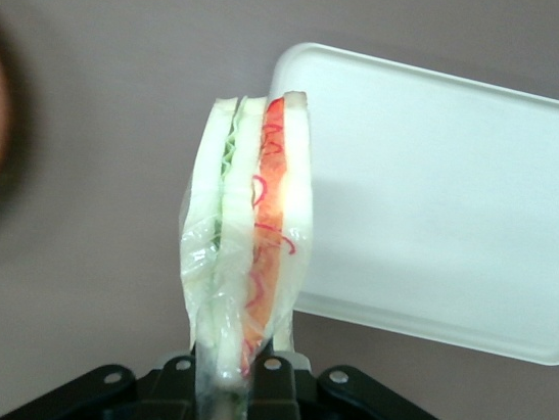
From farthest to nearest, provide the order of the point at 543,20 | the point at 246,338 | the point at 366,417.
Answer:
the point at 543,20, the point at 246,338, the point at 366,417

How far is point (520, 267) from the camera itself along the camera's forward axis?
41.6 cm

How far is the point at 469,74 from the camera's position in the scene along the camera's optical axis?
390 millimetres

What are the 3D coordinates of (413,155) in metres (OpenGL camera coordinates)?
(0.134, 0.054, -0.399)

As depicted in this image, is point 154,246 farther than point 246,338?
Yes

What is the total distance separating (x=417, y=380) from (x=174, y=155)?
13.98 inches

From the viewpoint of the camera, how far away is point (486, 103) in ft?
1.287

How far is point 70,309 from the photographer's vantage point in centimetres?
42.6

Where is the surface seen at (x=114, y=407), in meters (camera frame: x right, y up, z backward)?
(-0.043, -0.051, -0.102)

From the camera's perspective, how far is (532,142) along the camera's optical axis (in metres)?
0.398

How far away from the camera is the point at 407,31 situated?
15.16 inches

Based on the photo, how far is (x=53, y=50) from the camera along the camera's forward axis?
1.268 feet

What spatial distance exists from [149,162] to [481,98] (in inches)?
13.31

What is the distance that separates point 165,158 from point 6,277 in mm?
219

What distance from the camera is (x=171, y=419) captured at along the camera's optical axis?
87 mm

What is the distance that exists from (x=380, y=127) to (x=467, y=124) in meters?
0.086

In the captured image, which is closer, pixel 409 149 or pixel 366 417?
pixel 366 417

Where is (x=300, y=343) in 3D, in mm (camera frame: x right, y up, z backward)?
(23, -144, -429)

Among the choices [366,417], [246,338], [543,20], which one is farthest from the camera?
[543,20]

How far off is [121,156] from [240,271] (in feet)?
1.034

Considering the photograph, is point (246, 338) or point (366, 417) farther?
point (246, 338)

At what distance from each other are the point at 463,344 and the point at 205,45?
1.348 ft

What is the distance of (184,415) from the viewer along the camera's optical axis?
8.9 centimetres
